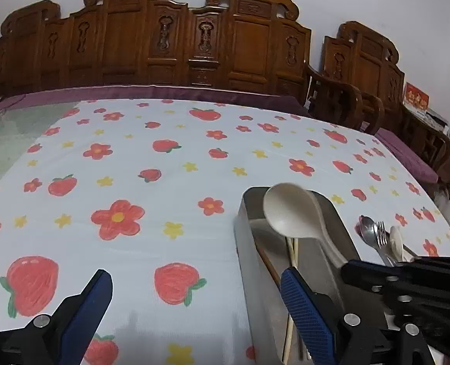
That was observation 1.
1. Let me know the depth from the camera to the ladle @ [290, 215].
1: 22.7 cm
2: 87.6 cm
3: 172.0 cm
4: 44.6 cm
1: 22.7 cm
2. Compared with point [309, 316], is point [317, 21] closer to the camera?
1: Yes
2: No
2: No
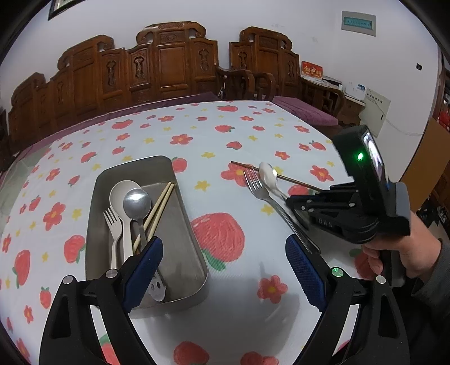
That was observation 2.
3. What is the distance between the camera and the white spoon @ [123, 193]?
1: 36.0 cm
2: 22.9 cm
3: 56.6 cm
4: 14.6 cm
2: 22.9 cm
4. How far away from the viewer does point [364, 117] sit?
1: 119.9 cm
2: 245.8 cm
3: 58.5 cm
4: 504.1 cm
1: 119.9 cm
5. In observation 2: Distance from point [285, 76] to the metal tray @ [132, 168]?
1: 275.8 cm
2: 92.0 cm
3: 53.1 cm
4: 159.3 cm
4: 159.3 cm
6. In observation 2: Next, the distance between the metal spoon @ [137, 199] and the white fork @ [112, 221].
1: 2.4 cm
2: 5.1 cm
2: 5.1 cm
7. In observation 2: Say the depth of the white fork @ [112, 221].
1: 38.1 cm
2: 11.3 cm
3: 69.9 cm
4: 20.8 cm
4: 20.8 cm
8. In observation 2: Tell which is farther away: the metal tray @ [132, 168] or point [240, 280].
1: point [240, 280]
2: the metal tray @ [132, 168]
2: the metal tray @ [132, 168]
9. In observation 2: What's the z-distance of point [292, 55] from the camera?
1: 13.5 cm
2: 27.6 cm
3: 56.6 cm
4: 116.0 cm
4: 116.0 cm
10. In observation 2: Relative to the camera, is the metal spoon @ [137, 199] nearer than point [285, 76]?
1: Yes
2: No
1: Yes
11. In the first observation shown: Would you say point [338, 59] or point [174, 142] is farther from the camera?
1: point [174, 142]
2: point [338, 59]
2: point [338, 59]
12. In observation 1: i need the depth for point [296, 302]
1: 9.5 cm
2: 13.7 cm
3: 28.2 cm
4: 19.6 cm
1: 9.5 cm
